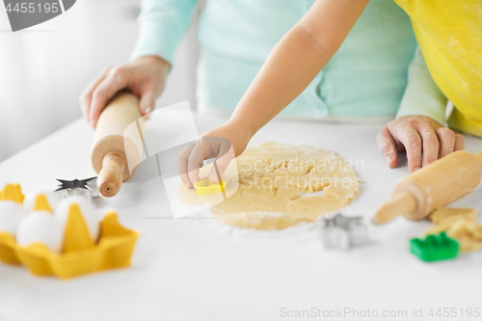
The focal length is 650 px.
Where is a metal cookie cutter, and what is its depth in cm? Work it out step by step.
Position in the image: (344, 232)
Opposite edges: (321, 233), (367, 230)
Size in pixels = √((367 - 321)² + (233 - 230)²) = 46 px
Actual size ≈ 5.9 cm
Distance = focal length · actual size / size in pixels = 650 · 5.9 / 46 = 83.4 cm
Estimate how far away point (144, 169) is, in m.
1.072
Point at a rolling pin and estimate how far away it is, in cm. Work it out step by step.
Position in the image: (118, 143)
Opposite edges: (108, 197), (127, 92)
Size in pixels = √((127 - 108)² + (197 - 92)²) = 107 px
Actual size ≈ 16.7 cm
Distance = focal length · actual size / size in pixels = 650 · 16.7 / 107 = 101.4 cm
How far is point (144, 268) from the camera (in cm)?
79.2
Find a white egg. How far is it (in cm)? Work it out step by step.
Position in the image: (40, 230)
Opposite edges: (18, 227), (63, 235)
Size in pixels = √((63 - 18)² + (235 - 227)²) = 46 px
Actual size ≈ 5.2 cm
Distance = focal length · actual size / size in pixels = 650 · 5.2 / 46 = 73.5 cm
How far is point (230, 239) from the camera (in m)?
0.846
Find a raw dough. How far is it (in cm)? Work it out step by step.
Position in the image: (281, 187)
Opposite edges: (182, 200), (356, 175)
Size in pixels = √((356 - 182)² + (200 - 175)²) = 176 px
Actual size ≈ 26.2 cm
Distance = focal length · actual size / size in pixels = 650 · 26.2 / 176 = 96.8 cm
